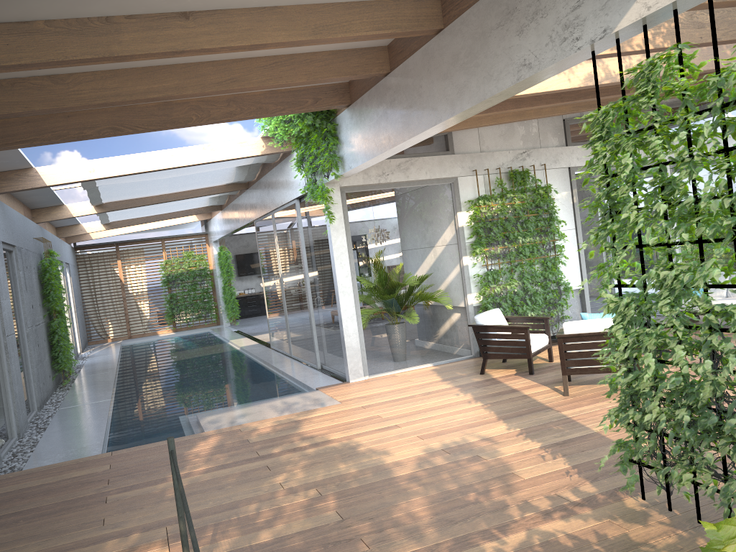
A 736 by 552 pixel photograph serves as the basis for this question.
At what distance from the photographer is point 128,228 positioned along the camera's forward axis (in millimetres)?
19055

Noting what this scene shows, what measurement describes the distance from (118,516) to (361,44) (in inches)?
178

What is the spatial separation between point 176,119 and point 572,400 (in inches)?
194

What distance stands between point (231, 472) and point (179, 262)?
16265 millimetres

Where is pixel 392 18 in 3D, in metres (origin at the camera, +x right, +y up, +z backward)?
(0.19, 2.01, -4.96)

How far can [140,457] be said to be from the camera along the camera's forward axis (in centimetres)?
625

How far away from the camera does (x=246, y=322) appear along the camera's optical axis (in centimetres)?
2102

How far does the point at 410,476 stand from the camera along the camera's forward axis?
4.78m

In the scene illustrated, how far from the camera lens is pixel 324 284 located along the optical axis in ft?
31.2

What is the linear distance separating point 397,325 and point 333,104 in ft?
10.7

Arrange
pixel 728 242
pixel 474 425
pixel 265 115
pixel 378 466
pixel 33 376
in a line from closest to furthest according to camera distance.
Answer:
1. pixel 728 242
2. pixel 378 466
3. pixel 474 425
4. pixel 265 115
5. pixel 33 376

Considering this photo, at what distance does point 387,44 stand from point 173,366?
9151 mm

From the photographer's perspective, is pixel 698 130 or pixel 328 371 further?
pixel 328 371

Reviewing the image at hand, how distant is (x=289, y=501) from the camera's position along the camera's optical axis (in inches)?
181

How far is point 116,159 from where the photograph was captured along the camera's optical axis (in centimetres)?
885

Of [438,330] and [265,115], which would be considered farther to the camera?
[438,330]

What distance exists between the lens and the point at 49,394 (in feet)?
34.7

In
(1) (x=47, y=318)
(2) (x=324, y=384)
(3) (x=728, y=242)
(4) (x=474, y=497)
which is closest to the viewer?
(3) (x=728, y=242)

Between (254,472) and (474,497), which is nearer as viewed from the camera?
(474,497)

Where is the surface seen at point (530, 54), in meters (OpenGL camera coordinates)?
(1.04, 1.42, -4.10)

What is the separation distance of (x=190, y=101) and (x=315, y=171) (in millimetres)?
2203

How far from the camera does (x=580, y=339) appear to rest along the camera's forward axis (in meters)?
6.42

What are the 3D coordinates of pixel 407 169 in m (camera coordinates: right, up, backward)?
(0.56, 1.49, -8.98)
